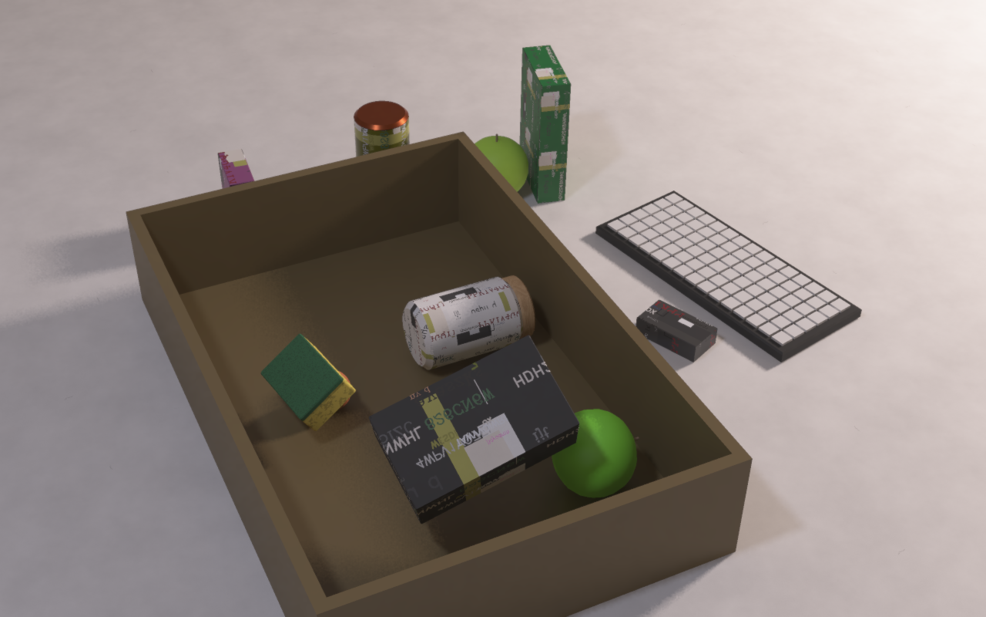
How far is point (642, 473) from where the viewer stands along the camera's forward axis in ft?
4.37

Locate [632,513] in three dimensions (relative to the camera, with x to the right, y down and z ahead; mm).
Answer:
(117, 173, 1152)

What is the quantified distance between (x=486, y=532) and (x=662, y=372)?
8.74 inches

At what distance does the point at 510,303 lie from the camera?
4.700ft

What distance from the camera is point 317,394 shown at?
132.3 cm

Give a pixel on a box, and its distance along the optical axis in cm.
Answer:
[475,429], 119.7 cm

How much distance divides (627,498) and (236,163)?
0.70 meters

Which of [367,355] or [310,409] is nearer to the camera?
[310,409]

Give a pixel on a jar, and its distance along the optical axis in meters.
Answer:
(467,321), 1.414 meters

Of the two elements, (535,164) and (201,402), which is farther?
(535,164)

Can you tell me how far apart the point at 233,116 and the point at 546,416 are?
850 mm

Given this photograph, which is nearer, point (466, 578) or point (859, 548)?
point (466, 578)

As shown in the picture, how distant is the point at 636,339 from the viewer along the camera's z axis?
1309 millimetres

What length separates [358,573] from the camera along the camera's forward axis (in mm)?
1229

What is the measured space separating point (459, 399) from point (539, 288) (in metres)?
0.31

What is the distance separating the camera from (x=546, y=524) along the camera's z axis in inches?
44.13

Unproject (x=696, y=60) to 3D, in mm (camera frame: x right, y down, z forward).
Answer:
(299, -363, 2001)

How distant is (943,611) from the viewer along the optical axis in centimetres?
120.7

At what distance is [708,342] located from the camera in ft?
4.84
